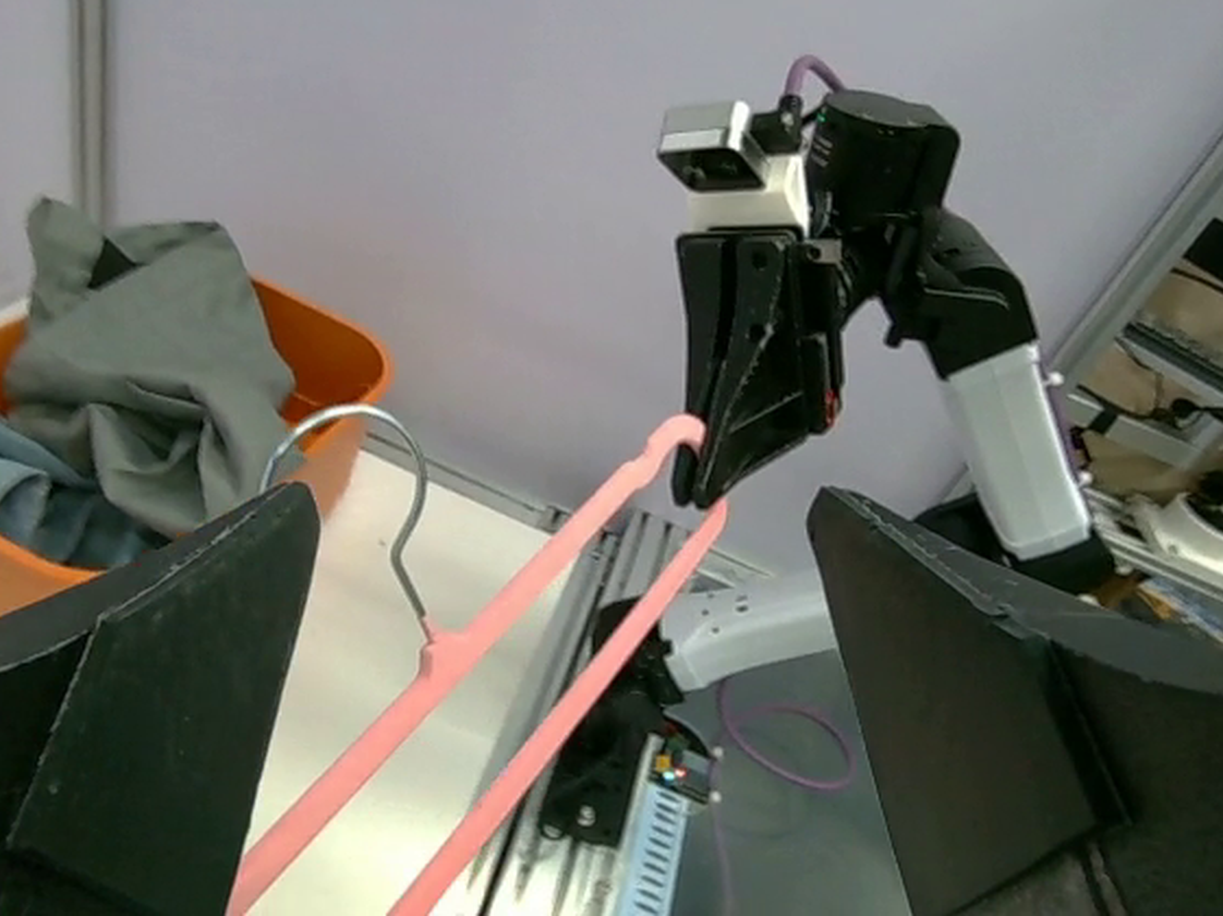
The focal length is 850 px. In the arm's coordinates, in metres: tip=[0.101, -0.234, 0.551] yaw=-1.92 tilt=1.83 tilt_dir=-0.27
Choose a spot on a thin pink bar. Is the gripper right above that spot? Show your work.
Thin pink bar: at (454, 653)
Where the gripper would land: below the image
Offset right in the image ≈ -0.002 m
Offset up in the image ≈ 0.060 m
Image right, in the arm's axes = (cos(yaw), sin(yaw)) = (cos(-1.92), sin(-1.92)) = (-0.342, -0.940)
Image up, in the arm's axes = (-sin(yaw), cos(yaw)) = (0.940, -0.342)
Move = offset right × image right + offset up × image up = -0.002 × (-0.342, -0.940) + 0.060 × (0.940, -0.342) = (0.057, -0.019) m
Target = tip + move = (0.101, -0.234) + (0.057, -0.019) = (0.158, -0.253) m
Distance to move = √(0.057² + (-0.019)²) = 0.060 m
Lined up (within 0.02 m)? 0.060 ≥ 0.02, so no
